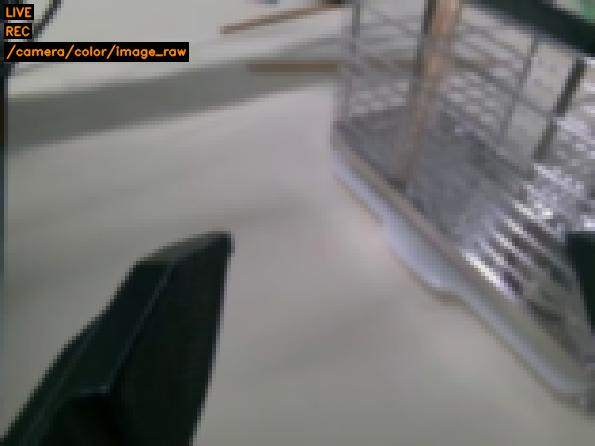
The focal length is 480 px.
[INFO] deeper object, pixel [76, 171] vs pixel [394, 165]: pixel [76, 171]
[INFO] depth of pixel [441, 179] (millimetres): 230
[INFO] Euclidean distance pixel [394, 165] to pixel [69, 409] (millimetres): 221
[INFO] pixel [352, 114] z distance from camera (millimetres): 277
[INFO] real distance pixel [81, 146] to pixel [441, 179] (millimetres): 233
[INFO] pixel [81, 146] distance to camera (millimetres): 323
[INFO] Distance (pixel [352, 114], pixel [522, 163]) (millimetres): 113
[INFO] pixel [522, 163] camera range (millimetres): 189
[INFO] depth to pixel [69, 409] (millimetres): 57
